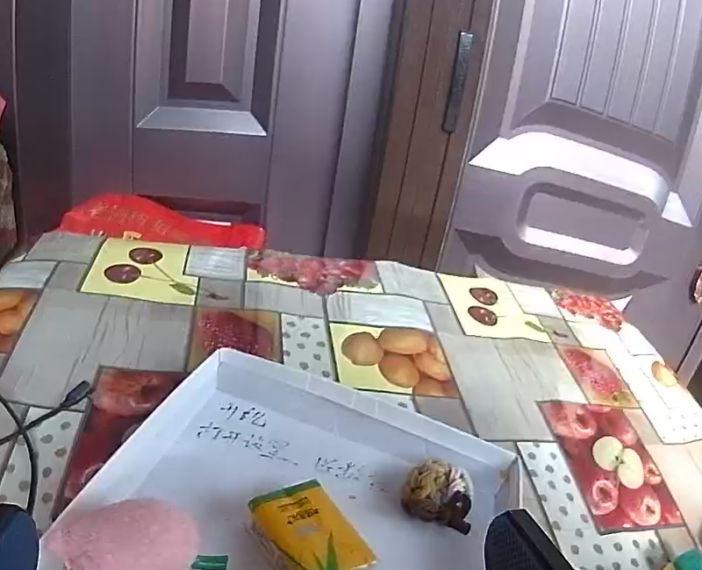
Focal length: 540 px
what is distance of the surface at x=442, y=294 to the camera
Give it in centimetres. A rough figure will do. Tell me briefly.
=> Measured from the camera, the surface at x=442, y=294 is 66 centimetres away.
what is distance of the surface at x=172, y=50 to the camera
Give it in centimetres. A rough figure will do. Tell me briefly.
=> Measured from the camera, the surface at x=172, y=50 is 76 centimetres away.
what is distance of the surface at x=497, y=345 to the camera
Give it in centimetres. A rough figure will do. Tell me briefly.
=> Measured from the camera, the surface at x=497, y=345 is 60 centimetres away.
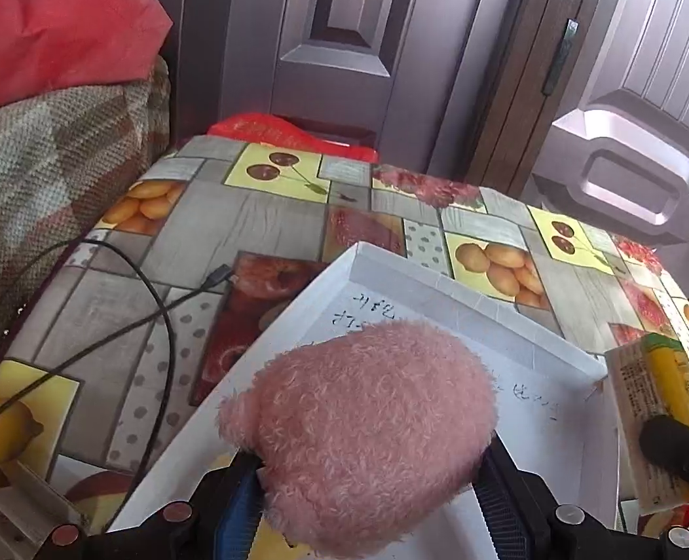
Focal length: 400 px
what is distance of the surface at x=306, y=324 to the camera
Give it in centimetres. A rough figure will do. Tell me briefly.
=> Measured from the camera, the surface at x=306, y=324 is 30 centimetres away.
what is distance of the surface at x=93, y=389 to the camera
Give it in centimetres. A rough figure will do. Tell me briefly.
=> Measured from the camera, the surface at x=93, y=389 is 23 centimetres away.
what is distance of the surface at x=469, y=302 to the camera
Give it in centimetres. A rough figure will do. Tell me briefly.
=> Measured from the camera, the surface at x=469, y=302 is 32 centimetres away.
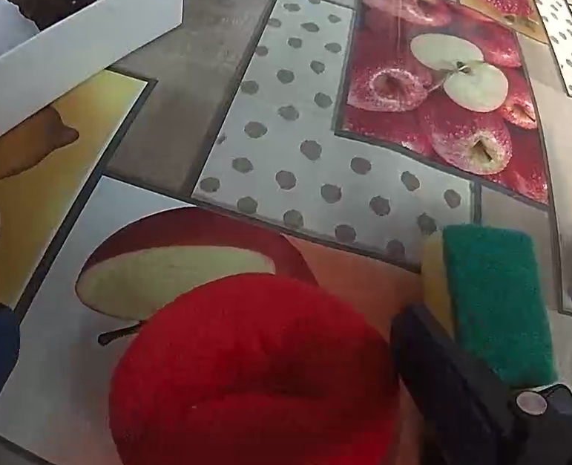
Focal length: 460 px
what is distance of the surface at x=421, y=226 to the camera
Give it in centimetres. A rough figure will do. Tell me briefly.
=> Measured from the camera, the surface at x=421, y=226 is 18 centimetres away.
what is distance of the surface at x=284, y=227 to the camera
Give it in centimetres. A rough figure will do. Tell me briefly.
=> Measured from the camera, the surface at x=284, y=227 is 17 centimetres away.
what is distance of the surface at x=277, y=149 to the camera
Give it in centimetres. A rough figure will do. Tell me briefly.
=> Measured from the camera, the surface at x=277, y=149 is 19 centimetres away.
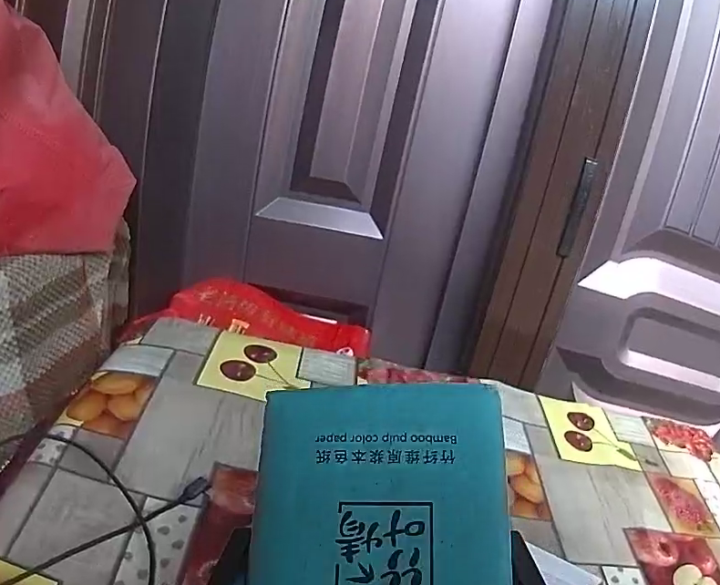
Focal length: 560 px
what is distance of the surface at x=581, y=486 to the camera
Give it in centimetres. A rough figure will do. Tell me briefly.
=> Measured from the camera, the surface at x=581, y=486 is 55 centimetres away.
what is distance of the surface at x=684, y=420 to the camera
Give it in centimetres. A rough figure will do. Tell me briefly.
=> Measured from the camera, the surface at x=684, y=420 is 97 centimetres away.
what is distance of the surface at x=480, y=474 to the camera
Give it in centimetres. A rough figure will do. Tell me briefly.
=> Measured from the camera, the surface at x=480, y=474 is 10 centimetres away.
